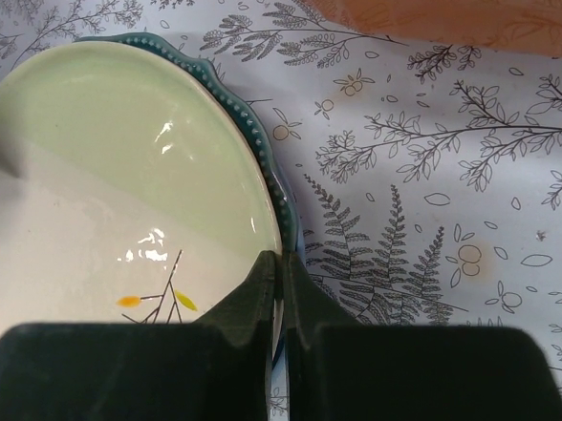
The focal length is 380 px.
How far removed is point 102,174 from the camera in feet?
0.605

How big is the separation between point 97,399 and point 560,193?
0.565 ft

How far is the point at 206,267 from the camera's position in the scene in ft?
0.537

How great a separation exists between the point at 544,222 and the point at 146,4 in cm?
24.4

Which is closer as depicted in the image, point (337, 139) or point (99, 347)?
point (99, 347)

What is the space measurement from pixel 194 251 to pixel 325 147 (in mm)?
80

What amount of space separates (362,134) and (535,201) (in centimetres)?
7.7

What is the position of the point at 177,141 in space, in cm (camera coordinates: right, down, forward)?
(-4.6, -3.0, 16.6)

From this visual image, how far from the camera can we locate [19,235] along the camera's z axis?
0.208 metres

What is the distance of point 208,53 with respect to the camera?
21.2cm

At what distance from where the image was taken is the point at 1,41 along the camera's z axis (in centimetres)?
28.7

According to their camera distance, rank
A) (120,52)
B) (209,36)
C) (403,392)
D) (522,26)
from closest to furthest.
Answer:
(403,392) → (522,26) → (120,52) → (209,36)

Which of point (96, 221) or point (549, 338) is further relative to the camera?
point (96, 221)

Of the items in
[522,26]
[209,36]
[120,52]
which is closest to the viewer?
[522,26]

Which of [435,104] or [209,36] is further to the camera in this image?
[209,36]

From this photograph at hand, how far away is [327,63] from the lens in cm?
18.4

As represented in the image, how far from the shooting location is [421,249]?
0.548 feet

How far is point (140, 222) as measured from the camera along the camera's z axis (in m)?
0.177

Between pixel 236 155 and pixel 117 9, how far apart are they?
0.162 metres

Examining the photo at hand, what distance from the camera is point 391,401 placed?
0.030 meters

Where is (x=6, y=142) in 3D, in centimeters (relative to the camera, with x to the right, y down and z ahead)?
(-15.1, -3.7, 20.5)

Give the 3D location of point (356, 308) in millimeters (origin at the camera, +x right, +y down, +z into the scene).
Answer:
(36, 47, 179)

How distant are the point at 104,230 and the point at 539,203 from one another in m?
0.195
